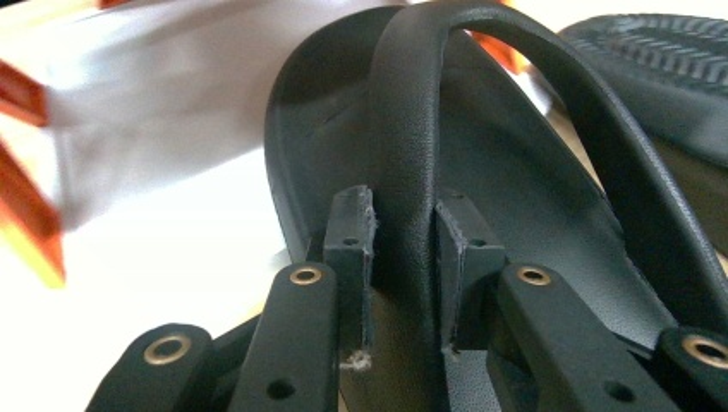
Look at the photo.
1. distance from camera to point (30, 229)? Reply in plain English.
Estimated at 14.1 centimeters.
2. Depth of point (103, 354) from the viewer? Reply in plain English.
Somewhere near 13.7 centimeters.
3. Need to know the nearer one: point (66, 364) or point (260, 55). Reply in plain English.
It's point (66, 364).
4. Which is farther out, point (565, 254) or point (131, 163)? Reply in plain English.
Point (131, 163) lies farther out.
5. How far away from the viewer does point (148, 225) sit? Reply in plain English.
16.5 centimeters or so.
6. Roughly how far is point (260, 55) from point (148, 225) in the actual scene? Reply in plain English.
Around 12.5 centimeters.
